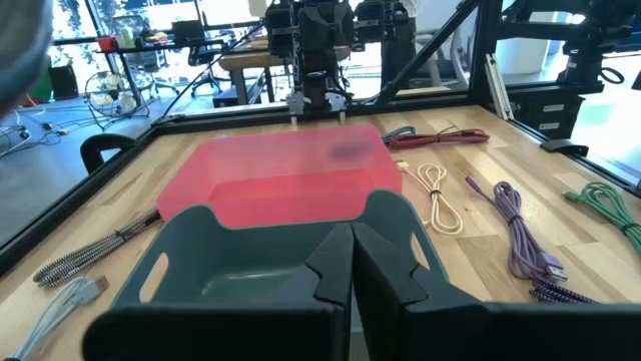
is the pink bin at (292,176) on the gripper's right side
no
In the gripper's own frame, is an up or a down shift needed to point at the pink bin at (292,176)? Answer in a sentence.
The gripper should go down.
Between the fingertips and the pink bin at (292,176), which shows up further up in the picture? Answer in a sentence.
The pink bin at (292,176) is further up in the picture.
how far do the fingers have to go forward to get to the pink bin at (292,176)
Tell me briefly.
The pink bin at (292,176): 38.3 cm.
